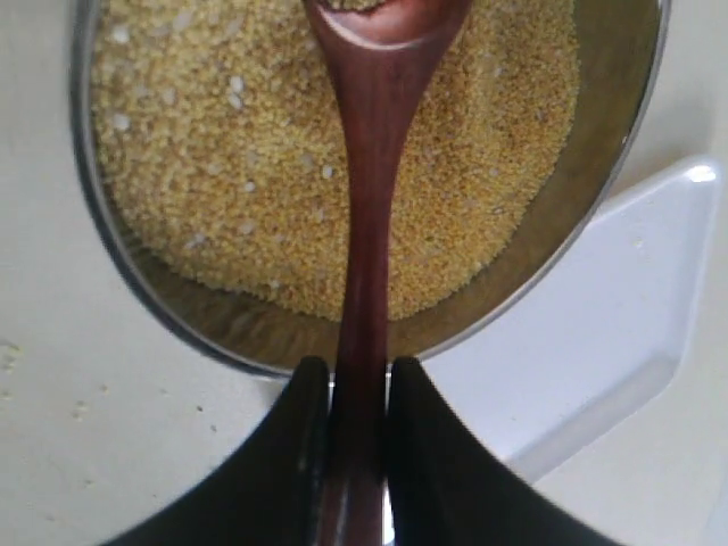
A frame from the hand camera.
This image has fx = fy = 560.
Q1. Which is nearer in depth, point <291, 479> or point <291, 269>?
A1. Point <291, 479> is the nearer one.

Q2. I need to know which is nearer the camera, point <166, 349> or point <474, 287>.
A2. Point <474, 287>, it seems.

Q3. Point <633, 99> closer than 0.1 m to the lens?
A3. No

Q4. Give me the range from the camera to point <181, 314>.
A4. About 0.11 m from the camera.

Q5. What's the camera's distance to point <311, 338>?
A5. That's 0.15 m.

Q6. Length of the straight line joining point <181, 314> and point <311, 338>?
A6. Around 0.04 m.

